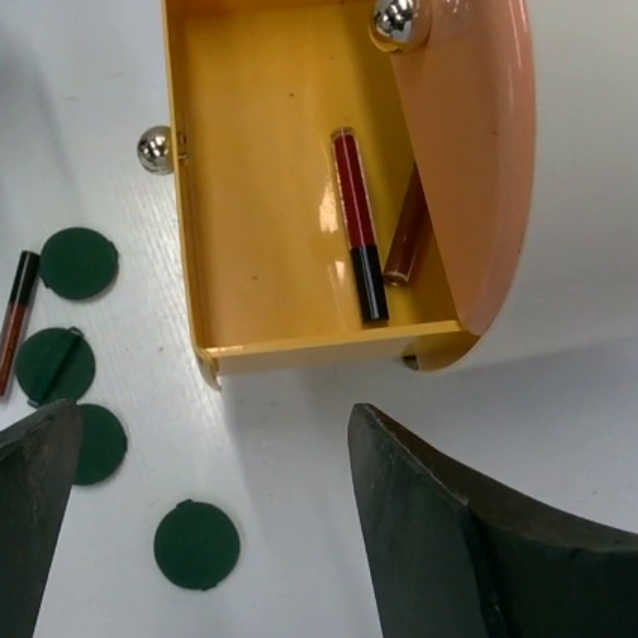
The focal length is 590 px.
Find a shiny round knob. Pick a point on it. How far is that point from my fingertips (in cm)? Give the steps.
Where the fingertips would meet: at (211, 416), depth: about 14.9 cm
Shiny round knob: at (404, 12), depth: about 19.9 cm
Forward = object depth - fingertip depth = 19.9 - 14.9 = 5.0 cm
Right of the fingertips: about 6.4 cm
Down from the fingertips: about -13.1 cm
Total distance = sqrt(forward^2 + right^2 + down^2) = sqrt(5.0^2 + 6.4^2 + (-13.1)^2) = 15.4 cm
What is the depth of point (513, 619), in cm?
6.2
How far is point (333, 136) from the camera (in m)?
0.310
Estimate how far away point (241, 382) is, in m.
0.390
